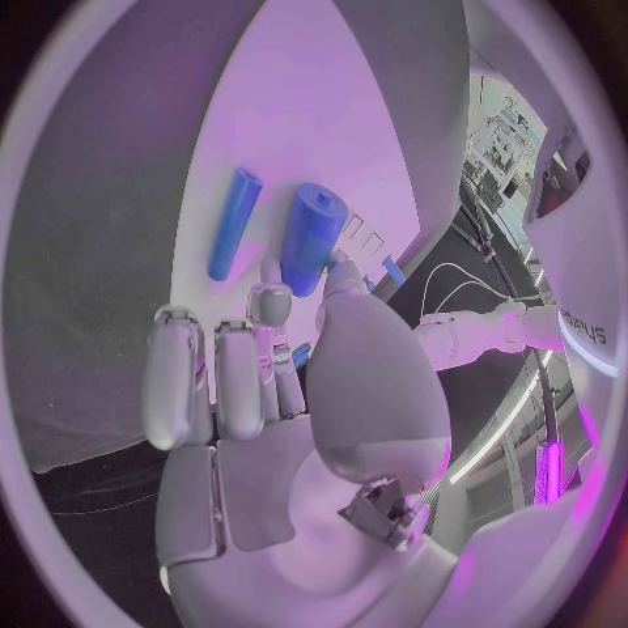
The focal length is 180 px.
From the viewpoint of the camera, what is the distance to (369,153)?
10.6 cm

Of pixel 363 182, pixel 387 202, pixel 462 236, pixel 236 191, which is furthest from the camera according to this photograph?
pixel 462 236

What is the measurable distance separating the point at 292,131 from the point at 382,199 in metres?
0.124

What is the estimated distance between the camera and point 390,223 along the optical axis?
20.5cm

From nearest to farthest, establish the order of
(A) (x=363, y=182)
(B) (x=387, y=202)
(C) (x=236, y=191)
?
(C) (x=236, y=191)
(A) (x=363, y=182)
(B) (x=387, y=202)

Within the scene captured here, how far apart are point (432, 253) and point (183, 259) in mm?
828

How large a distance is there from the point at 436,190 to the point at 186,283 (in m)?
0.368

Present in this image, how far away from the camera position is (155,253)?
0.073 metres

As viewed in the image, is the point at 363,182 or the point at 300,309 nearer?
the point at 363,182

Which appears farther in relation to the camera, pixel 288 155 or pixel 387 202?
pixel 387 202

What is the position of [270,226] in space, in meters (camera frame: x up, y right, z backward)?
(0.045, -0.025, -0.108)

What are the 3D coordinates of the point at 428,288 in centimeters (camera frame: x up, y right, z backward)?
(8.8, 51.8, -65.4)

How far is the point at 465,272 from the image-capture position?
551 millimetres

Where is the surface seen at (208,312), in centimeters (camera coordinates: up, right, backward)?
(0.1, -7.9, -12.8)

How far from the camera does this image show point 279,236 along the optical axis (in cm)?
11.8

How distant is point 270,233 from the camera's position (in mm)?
112

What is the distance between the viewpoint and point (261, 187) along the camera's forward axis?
0.235ft

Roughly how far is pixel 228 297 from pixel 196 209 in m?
0.068

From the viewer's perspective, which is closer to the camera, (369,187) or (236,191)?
(236,191)

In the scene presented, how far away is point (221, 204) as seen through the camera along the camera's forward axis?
0.078 meters

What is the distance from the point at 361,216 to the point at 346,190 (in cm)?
4.4

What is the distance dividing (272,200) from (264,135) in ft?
0.106

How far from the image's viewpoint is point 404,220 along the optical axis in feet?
0.758
